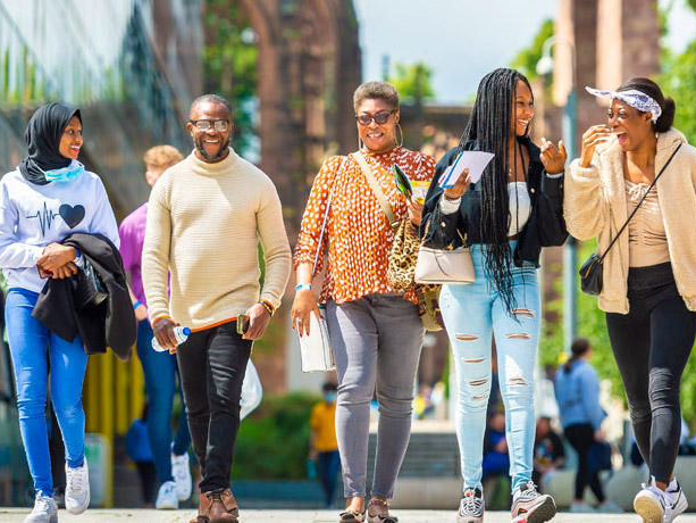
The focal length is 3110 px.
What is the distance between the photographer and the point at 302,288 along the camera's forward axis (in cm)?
1484

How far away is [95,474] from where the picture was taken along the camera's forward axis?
1135 inches

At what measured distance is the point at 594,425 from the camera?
98.7 ft

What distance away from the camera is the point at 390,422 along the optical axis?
14864 millimetres

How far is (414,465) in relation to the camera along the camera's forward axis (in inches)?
1842

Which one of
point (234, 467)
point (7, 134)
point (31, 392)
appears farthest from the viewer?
point (234, 467)

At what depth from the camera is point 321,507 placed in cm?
4293

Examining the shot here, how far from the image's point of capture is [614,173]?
14391 millimetres

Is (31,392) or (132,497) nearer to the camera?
(31,392)

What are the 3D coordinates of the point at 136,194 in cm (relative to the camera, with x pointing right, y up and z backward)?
(-384, 121, -5669)

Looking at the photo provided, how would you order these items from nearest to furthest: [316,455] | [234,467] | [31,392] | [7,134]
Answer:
[31,392]
[7,134]
[316,455]
[234,467]

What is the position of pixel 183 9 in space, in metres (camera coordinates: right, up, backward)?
(-4.14, 6.33, -78.32)

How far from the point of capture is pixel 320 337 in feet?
49.2

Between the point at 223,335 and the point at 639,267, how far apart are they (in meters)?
1.99

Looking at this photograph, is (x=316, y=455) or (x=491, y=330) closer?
(x=491, y=330)

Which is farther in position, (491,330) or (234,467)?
(234,467)

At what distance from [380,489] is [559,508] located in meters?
18.5

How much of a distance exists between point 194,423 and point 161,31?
5078 cm

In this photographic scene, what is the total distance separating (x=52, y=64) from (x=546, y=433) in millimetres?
8331

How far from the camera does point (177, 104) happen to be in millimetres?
76094

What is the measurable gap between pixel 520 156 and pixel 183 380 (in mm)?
1951

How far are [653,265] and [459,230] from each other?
2.97ft

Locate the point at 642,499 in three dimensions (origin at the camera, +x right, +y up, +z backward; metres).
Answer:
(1.29, -1.04, -13.66)
